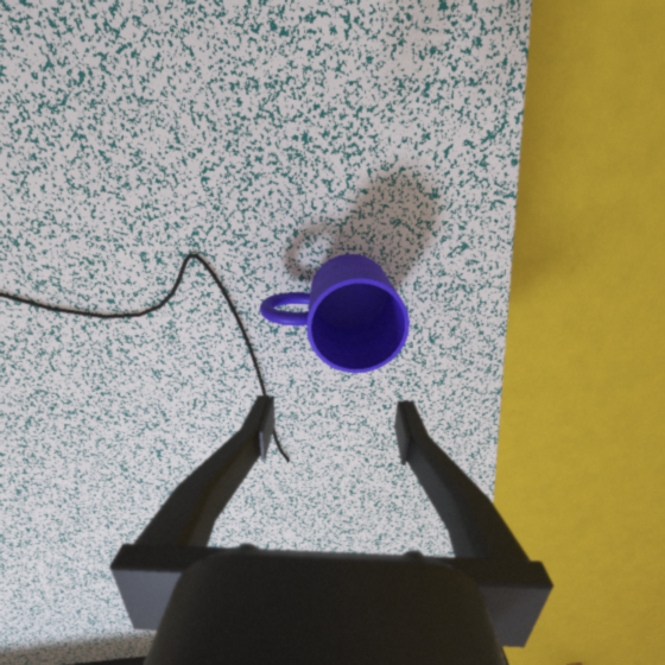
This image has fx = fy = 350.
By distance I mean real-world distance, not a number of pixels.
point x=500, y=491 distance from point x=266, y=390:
56 inches
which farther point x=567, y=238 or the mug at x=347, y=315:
point x=567, y=238
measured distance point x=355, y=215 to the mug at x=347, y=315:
3 inches
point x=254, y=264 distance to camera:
12 inches
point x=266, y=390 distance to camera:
14 inches
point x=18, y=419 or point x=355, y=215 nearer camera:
point x=355, y=215
